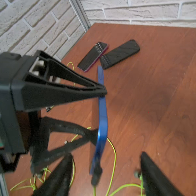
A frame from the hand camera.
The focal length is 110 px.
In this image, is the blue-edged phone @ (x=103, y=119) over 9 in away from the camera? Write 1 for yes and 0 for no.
0
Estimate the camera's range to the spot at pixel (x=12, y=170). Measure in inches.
approx. 5.1 in
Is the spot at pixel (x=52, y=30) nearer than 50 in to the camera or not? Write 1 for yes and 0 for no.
1
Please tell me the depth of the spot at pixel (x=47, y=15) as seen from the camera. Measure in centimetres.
approx. 51.6 cm
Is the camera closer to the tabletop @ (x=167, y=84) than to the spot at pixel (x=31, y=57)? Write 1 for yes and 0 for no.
0
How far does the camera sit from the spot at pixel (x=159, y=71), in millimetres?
approx. 298 mm
